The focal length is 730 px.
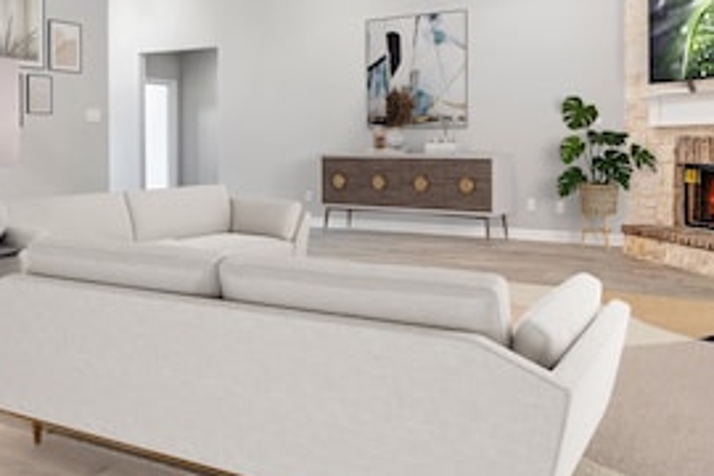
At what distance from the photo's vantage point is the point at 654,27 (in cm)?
601

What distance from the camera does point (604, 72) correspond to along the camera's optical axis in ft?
22.5

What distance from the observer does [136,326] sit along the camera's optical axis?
2130mm

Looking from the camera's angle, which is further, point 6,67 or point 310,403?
point 6,67

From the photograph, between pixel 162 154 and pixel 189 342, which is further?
pixel 162 154

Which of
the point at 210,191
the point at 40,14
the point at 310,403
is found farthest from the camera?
the point at 40,14

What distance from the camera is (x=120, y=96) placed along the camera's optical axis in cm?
1034

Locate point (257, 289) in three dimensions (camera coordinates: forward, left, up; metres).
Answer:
(1.99, 0.26, -0.13)

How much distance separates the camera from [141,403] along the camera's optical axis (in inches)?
87.0

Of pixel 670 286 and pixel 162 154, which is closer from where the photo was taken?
pixel 670 286

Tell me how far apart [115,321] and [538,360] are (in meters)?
1.19

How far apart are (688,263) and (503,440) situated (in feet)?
14.9

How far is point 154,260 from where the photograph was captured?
7.16ft

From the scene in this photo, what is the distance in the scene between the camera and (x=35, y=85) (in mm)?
6291

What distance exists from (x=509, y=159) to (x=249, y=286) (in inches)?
225

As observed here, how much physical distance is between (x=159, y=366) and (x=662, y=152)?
5378 mm

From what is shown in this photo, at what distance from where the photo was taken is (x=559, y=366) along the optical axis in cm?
168

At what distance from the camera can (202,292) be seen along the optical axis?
2.10 meters

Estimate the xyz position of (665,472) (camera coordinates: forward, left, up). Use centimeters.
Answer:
(236, -96, -71)

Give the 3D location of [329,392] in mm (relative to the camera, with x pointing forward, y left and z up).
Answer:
(1836, 62, -359)

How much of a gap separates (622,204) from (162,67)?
7.09 meters

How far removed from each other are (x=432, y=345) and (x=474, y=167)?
5.66m

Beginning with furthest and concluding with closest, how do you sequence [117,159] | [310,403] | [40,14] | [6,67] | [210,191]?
1. [117,159]
2. [40,14]
3. [210,191]
4. [6,67]
5. [310,403]
